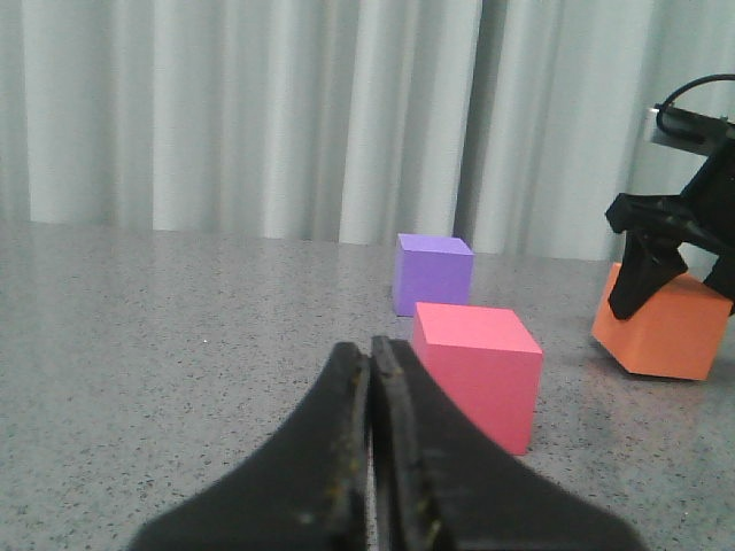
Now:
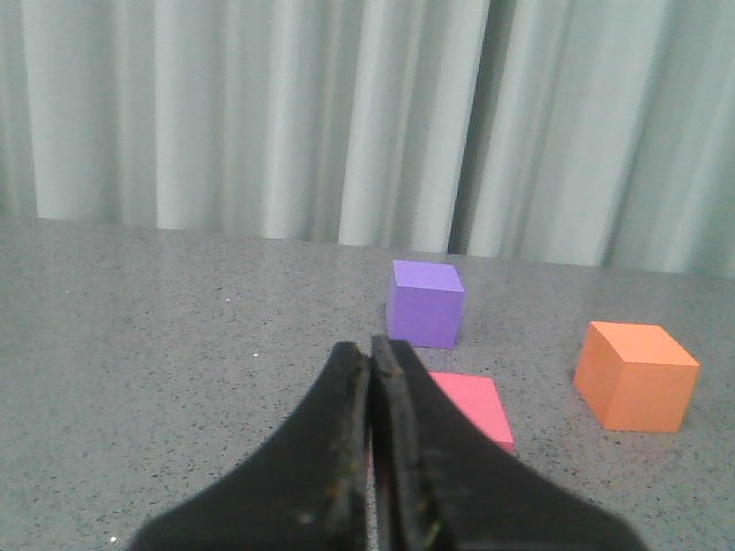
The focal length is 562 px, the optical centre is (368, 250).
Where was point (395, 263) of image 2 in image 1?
[401, 236]
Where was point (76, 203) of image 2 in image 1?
[70, 207]
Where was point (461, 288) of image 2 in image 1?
[470, 255]
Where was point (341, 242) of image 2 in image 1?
[342, 241]
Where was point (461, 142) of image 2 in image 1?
[460, 135]
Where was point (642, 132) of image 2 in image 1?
[639, 124]
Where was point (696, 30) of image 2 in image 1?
[684, 23]
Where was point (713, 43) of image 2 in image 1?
[702, 34]
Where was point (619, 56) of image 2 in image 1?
[612, 48]
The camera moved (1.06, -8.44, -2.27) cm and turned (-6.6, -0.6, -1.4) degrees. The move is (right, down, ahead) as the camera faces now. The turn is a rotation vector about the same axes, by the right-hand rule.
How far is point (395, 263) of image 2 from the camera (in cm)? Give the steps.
Match in image 1: (401, 236)
Lens distortion: small
Without the rotation = (401, 236) rotated by (6.6, 0.6, 1.4) degrees = (408, 172)
Parallax in y = 172 - 263 = -91 px
Pixels from centre = 172 - 250 = -78 px
Depth = (focal length * move down - pixels from centre * move ahead) / parallax = (562 * (-8.44) - (-78) * (-2.27)) / (-91) = (-4743.28 - 177.06) / (-91) = -4920.34 / (-91) = 54.1 cm
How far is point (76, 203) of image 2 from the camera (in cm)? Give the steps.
Match in image 1: (70, 207)
Lens distortion: small
Without the rotation = (70, 207) rotated by (6.6, 0.6, 1.4) degrees = (75, 134)
Parallax in y = 134 - 203 = -69 px
Pixels from centre = 134 - 250 = -116 px
Depth = (focal length * move down - pixels from centre * move ahead) / parallax = (562 * (-8.44) - (-116) * (-2.27)) / (-69) = (-4743.28 - 263.32) / (-69) = -5006.6 / (-69) = 72.6 cm
